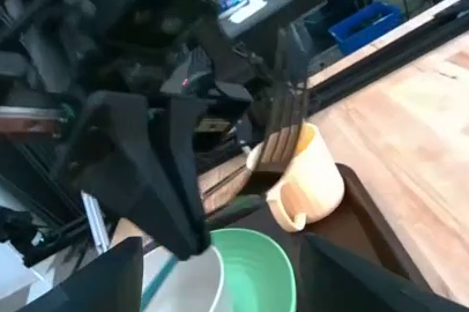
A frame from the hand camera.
the cup @ <305, 197> ahead of fingertips along the gripper's pointing direction (inches):
10.8
the cup @ <305, 197> left/right from fingers (inches):
right 4.6
